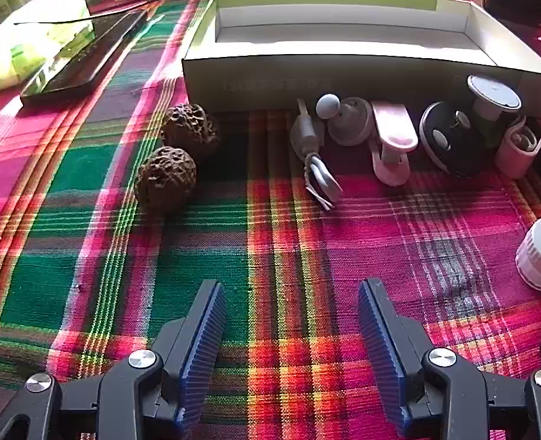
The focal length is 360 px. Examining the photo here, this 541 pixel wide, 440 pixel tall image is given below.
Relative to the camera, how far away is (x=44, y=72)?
25.5 centimetres

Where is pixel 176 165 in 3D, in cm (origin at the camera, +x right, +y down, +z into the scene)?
(-3.9, -2.2, 14.5)

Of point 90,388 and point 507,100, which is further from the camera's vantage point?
point 507,100

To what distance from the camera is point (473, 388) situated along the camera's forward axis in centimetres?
6.3

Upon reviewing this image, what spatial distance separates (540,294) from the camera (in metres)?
0.118

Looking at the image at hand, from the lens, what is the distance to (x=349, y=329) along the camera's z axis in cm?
11.9

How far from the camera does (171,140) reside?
16.1 cm

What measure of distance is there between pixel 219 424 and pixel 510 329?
0.108 m

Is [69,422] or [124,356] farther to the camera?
[124,356]

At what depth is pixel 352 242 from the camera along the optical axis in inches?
5.61

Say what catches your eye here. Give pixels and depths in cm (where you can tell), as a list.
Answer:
- black round case (454,138): 15.7 cm
- phone (81,56): 26.3 cm
- white cable (316,161)
- pink clip (393,141): 14.6 cm
- pink earbud case (519,147): 16.2 cm

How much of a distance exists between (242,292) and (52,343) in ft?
0.262

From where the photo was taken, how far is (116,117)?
0.692 ft

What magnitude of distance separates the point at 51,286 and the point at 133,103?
13.6cm

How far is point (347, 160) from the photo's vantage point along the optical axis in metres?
0.173

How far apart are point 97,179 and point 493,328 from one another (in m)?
0.195

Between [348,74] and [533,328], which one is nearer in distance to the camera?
[533,328]

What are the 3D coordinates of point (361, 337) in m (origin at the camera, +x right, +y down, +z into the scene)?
(0.031, 0.041, 0.117)
